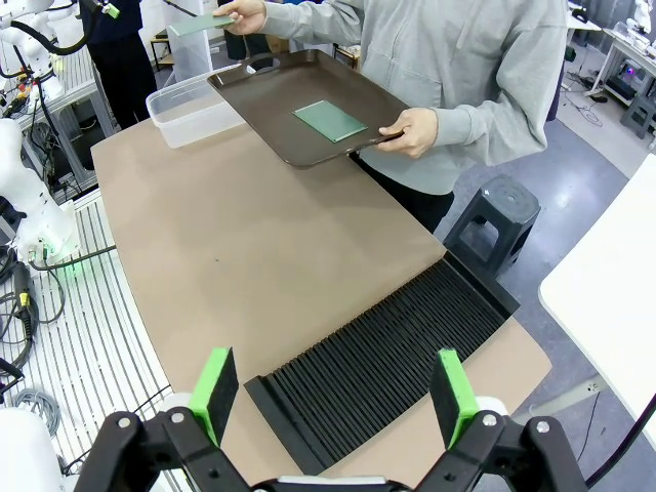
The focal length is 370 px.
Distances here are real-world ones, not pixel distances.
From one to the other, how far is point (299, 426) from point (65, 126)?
2376 mm

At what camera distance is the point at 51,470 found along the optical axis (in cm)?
28.2

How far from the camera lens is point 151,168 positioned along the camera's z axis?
34.44 inches

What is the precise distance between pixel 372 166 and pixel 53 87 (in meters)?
1.651

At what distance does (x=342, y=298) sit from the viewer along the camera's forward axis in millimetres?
680

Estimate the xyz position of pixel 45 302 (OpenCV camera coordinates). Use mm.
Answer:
(-763, 133, 782)

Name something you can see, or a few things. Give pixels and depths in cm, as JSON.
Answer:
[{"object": "dark stool", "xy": [497, 215], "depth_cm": 144.2}, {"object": "rack", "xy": [395, 370], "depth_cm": 58.0}]

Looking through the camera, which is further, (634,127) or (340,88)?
(634,127)

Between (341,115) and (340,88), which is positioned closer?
(341,115)

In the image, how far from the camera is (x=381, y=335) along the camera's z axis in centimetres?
61.7

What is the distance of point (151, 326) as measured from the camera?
2.068ft

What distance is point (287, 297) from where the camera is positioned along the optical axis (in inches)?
26.65

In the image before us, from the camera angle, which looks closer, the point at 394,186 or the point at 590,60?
the point at 394,186

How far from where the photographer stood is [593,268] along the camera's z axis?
715mm

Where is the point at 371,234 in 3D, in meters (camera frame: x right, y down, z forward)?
(0.092, -0.041, 0.768)

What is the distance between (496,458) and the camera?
0.084 meters

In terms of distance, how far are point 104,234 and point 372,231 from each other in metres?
0.744

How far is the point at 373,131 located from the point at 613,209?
30.19 inches
